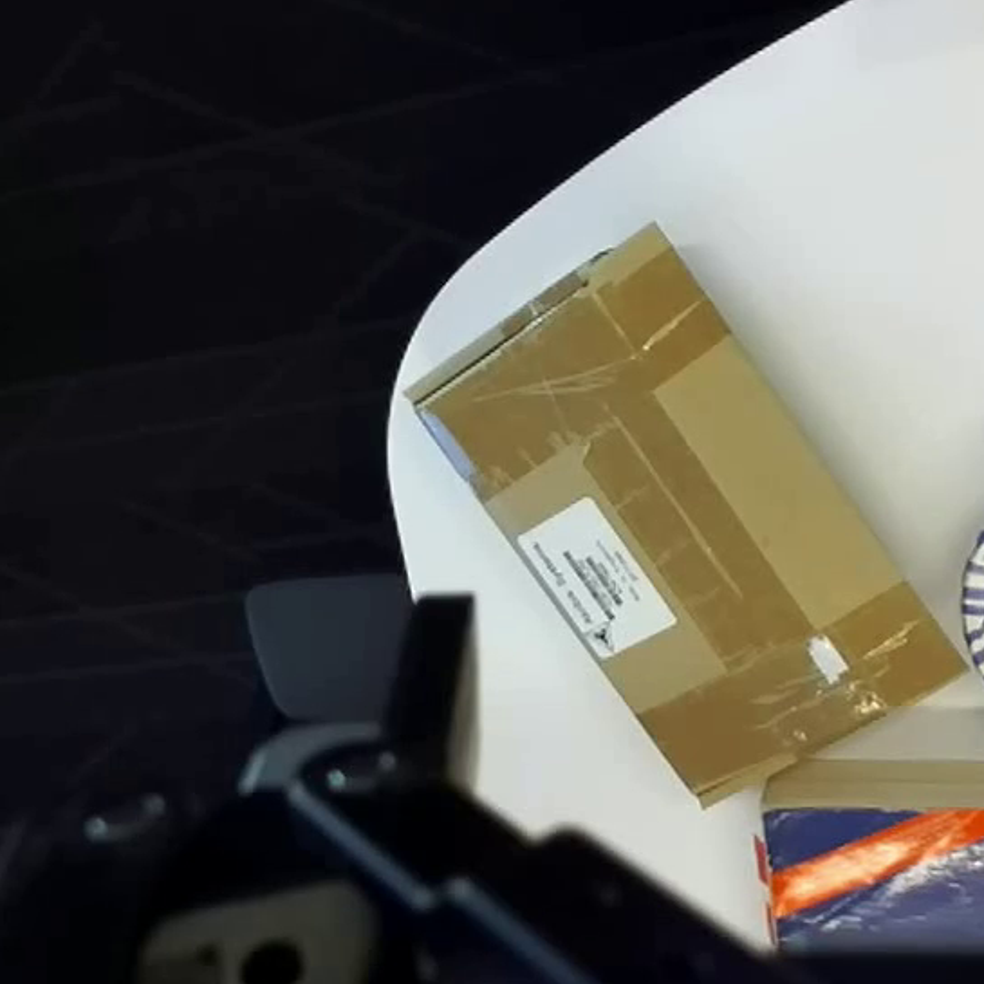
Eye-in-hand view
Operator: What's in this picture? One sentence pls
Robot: A taped-up cardboard box with a white label sits on a white table next to a blue and orange item, with a dark gripper in the foreground.
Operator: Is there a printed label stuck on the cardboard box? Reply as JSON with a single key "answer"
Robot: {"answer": "yes"}
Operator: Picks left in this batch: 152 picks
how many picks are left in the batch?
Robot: 152 picks left
Operator: real length of the package at 697,515?
Robot: 25.7 cm
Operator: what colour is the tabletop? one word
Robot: White
